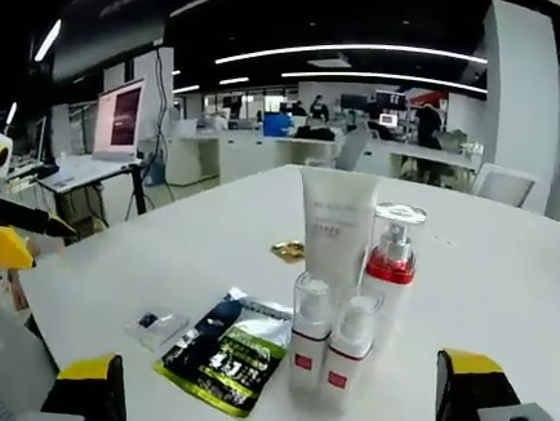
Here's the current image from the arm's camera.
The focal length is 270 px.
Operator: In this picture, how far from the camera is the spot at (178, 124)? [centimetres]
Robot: Roughly 359.8 centimetres.
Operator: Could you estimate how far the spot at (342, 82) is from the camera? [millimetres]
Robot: Roughly 5291 millimetres.
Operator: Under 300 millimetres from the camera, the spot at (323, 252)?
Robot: Yes.
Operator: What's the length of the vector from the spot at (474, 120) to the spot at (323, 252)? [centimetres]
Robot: Roughly 637.5 centimetres.
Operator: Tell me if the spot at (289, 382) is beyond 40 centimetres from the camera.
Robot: No.
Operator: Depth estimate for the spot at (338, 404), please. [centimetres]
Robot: Roughly 18.2 centimetres.
